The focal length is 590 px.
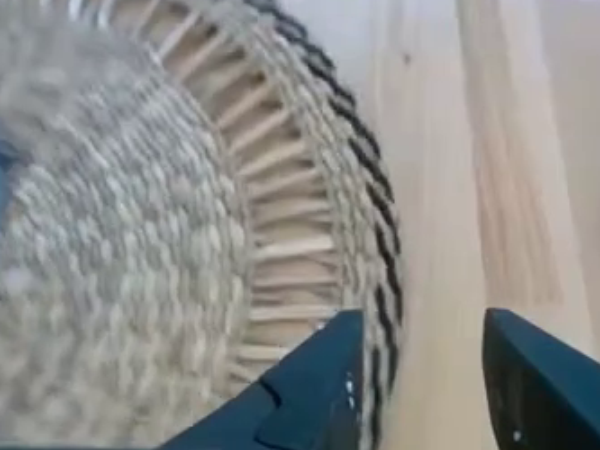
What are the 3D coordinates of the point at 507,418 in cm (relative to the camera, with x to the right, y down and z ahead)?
(3.5, 3.2, 9.3)

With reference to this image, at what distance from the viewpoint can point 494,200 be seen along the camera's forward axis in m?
0.258

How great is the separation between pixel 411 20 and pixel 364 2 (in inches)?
1.02

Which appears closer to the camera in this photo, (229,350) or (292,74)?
(229,350)

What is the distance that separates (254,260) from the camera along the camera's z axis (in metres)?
0.239

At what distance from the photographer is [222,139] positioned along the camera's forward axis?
0.867ft

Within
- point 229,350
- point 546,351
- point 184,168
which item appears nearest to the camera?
point 546,351

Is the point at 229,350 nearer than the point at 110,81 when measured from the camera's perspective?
Yes

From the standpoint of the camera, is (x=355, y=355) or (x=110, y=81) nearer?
(x=355, y=355)

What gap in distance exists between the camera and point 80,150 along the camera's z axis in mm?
260

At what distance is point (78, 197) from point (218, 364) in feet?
0.302

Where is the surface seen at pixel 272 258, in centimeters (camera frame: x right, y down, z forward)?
(-1.0, 1.4, 24.0)

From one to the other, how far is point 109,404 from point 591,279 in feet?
0.664

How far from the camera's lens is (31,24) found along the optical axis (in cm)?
28.6

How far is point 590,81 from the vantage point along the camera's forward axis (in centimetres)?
28.9

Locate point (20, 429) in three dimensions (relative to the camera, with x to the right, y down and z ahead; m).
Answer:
(-0.096, 0.071, 0.212)

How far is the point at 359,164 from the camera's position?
0.260 m

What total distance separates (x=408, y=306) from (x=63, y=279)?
0.135 metres

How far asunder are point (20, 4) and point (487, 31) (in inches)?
8.98

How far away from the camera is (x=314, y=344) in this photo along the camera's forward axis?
0.292ft

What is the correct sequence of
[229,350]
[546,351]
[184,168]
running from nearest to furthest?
[546,351] → [229,350] → [184,168]

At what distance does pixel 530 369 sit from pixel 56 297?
0.196 meters

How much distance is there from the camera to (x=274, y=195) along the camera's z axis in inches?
9.95
